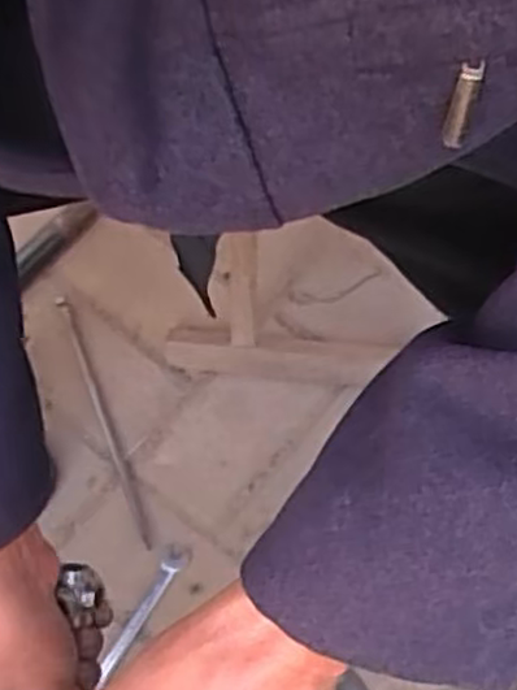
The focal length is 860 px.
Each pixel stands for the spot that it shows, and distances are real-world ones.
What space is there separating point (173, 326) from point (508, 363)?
0.609 m

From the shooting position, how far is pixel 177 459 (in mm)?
793

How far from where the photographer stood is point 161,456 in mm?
794

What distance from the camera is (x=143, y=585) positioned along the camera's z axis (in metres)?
0.737

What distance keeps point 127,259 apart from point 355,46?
2.281ft

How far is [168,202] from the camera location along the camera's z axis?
9.53 inches

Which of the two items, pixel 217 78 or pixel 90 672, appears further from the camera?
pixel 90 672

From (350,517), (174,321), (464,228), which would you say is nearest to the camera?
(350,517)

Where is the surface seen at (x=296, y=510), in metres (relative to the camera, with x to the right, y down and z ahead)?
(0.012, 0.053, 0.272)

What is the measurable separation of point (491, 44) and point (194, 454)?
629 millimetres

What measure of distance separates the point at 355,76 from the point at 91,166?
0.222ft

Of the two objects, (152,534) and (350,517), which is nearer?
(350,517)

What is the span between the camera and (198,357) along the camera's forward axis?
2.658ft

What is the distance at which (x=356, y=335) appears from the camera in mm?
826

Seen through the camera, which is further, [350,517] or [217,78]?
[350,517]

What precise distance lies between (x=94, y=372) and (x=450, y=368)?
617 millimetres

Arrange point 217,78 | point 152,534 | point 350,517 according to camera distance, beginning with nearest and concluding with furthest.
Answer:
point 217,78 < point 350,517 < point 152,534

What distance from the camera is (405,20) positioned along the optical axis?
0.198 meters

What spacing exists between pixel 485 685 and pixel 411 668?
30 mm

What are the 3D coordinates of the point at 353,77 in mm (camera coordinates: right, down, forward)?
(23, -63, 214)

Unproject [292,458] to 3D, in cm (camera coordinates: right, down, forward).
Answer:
(3.2, 10.5, 79.0)

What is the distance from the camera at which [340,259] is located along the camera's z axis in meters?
0.869

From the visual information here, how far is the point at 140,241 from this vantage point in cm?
88.6
